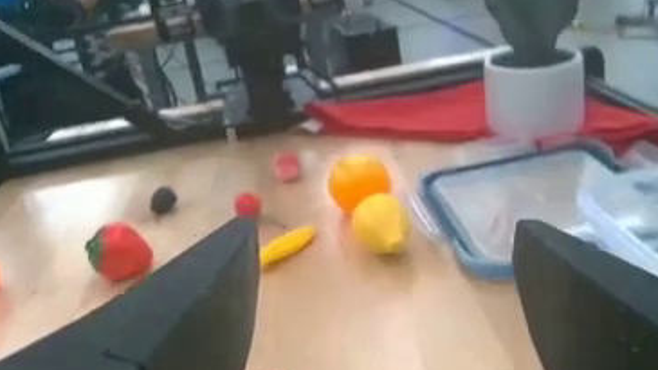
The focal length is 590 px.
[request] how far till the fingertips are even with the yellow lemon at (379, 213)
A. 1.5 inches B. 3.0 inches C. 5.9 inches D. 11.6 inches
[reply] D.
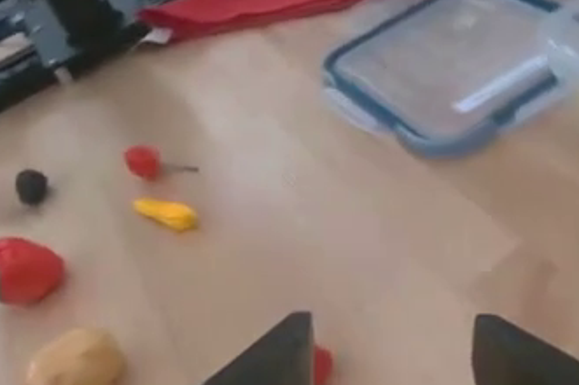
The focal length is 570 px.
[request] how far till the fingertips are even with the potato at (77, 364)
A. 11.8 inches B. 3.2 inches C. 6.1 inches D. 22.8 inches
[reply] C.
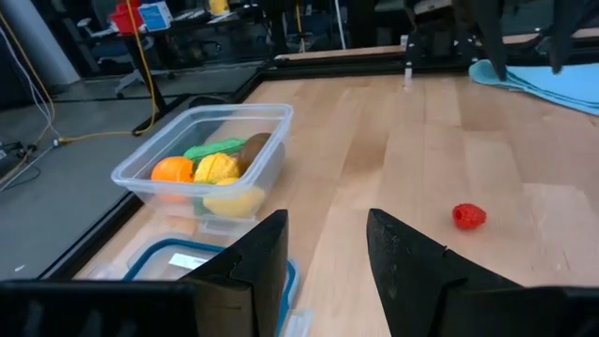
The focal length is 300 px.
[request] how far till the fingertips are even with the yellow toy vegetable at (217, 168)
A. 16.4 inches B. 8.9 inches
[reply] B.
